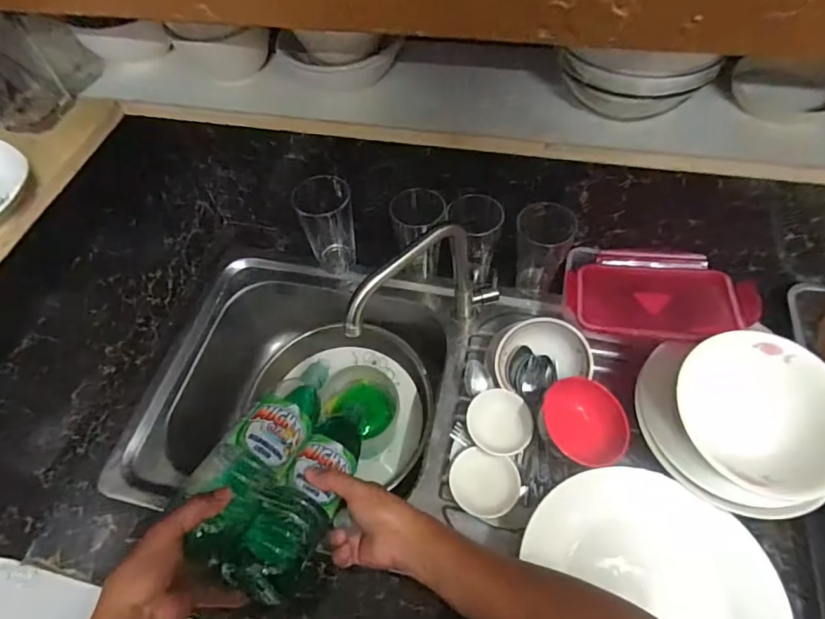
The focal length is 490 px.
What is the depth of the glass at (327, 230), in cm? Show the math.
Edges: (320, 175), (330, 272)
True size ≈ 16.0 cm
Size in pixels = √((330 - 320)² + (272 - 175)²) = 98 px
Distance = focal length · true size / size in pixels = 490 · 16.0 / 98 = 80.0 cm
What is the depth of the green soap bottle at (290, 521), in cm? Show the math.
Edges: (352, 417), (247, 595)
True size ≈ 23.5 cm
Size in pixels = √((352 - 247)² + (595 - 417)²) = 207 px
Distance = focal length · true size / size in pixels = 490 · 23.5 / 207 = 55.6 cm
